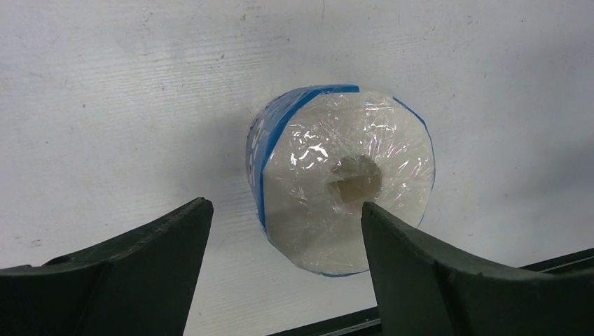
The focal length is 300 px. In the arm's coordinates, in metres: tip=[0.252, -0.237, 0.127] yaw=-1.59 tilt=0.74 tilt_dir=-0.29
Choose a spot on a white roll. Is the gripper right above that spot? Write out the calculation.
White roll: pixel (341, 150)
Going straight down, the gripper lands at: (280, 200)
Error right in the picture ≈ 0.032 m
Error up in the picture ≈ 0.027 m
Picture right, in the arm's axes = (cos(yaw), sin(yaw)) = (cos(-1.59), sin(-1.59)) = (-0.019, -1.000)
Picture up, in the arm's axes = (-sin(yaw), cos(yaw)) = (1.000, -0.019)
Move = error right · picture right + error up · picture up = 0.032 · (-0.019, -1.000) + 0.027 · (1.000, -0.019) = (0.026, -0.033) m
Goal = tip + move = (0.252, -0.237) + (0.026, -0.033) = (0.278, -0.270) m
Distance to move = √(0.026² + (-0.033)²) = 0.042 m
Lined up (within 0.02 m)? 0.042 ≥ 0.02, so no
